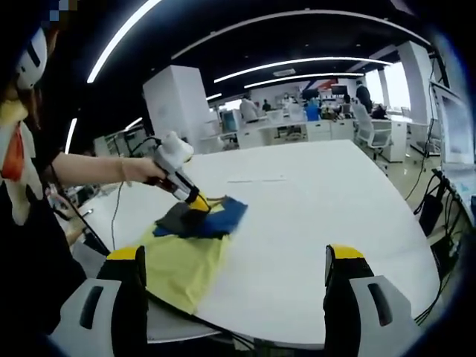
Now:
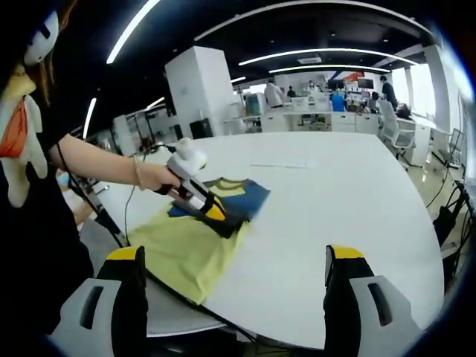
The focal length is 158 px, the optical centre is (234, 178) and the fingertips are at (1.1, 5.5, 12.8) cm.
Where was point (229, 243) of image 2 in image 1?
[213, 256]
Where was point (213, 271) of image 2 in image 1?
[201, 283]
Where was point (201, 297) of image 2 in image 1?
[191, 307]
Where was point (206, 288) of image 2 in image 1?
[196, 299]
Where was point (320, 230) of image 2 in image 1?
[301, 236]
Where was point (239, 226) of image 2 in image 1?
[221, 240]
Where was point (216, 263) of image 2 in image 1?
[202, 276]
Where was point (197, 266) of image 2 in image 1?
[185, 279]
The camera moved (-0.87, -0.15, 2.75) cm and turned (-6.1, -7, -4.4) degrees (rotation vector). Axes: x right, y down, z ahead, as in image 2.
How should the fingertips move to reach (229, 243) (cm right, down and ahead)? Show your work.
Same point in image 1: (213, 256)
Lens distortion: small
Corrected for the turn = (213, 256) rotated by (6.1, 7, 4.4) degrees = (228, 234)
Shift in y = 234 - 243 = -9 px, too small to triangulate
Depth ≈ 33.8 cm
Right of the camera ≈ -1.2 cm
Down from the camera ≈ 14.7 cm
Offset = (right, down, depth) - fingertips = (-1.2, 14.7, 33.8) - (1.1, 5.5, 12.8) = (-2.3, 9.2, 21.0) cm
If I closed now, would that point be between the fingertips? no
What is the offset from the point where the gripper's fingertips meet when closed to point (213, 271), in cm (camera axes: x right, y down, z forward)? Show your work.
Same point in image 1: (201, 283)
Lens distortion: too large to triangulate
Depth ≈ 27.7 cm
Right of the camera ≈ -4.2 cm
Down from the camera ≈ 18.6 cm
Offset = (right, down, depth) - fingertips = (-4.2, 18.6, 27.7) - (1.1, 5.5, 12.8) = (-5.3, 13.1, 14.9) cm
If I closed now, would that point be between the fingertips? no
